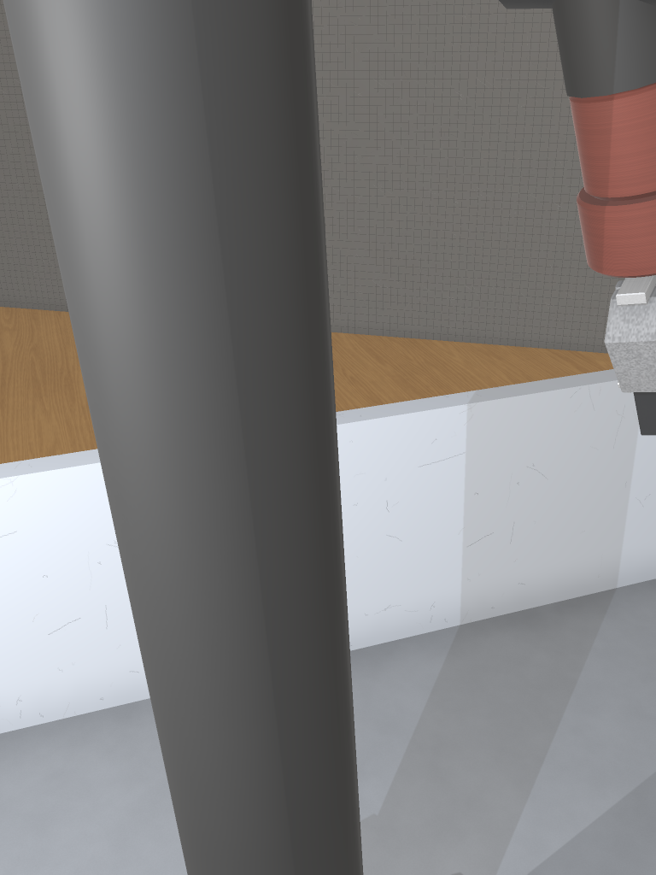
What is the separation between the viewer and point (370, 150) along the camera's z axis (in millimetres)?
3162

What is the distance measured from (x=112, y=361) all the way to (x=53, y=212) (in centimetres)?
3.1

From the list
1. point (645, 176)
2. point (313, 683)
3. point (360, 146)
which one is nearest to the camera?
point (313, 683)

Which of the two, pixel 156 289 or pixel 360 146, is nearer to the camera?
pixel 156 289

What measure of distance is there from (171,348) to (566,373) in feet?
9.944

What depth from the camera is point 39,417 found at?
281.6 cm

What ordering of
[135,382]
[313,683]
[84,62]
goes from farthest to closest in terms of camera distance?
[313,683] → [135,382] → [84,62]

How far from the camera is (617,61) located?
387 mm

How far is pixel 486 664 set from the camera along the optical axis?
26.05 inches

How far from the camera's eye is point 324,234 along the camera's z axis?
19.5cm

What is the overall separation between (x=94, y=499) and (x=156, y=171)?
0.424 m

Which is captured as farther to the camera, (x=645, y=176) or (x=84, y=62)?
(x=645, y=176)

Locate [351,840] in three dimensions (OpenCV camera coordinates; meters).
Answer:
(0.007, 0.126, 0.274)

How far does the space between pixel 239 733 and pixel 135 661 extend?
1.361 feet

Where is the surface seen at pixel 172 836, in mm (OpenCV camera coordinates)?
(-94, 240, 529)

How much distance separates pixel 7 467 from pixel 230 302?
1.358ft

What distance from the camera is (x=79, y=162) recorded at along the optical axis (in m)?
0.161

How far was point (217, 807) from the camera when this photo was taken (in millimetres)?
243

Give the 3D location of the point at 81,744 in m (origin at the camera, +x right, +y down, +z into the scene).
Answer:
(-0.168, 0.209, 0.596)

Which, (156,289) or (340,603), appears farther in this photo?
(340,603)

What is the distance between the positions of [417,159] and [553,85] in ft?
1.689

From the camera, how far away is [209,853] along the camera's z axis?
0.255 m

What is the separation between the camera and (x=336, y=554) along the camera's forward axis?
0.223 metres
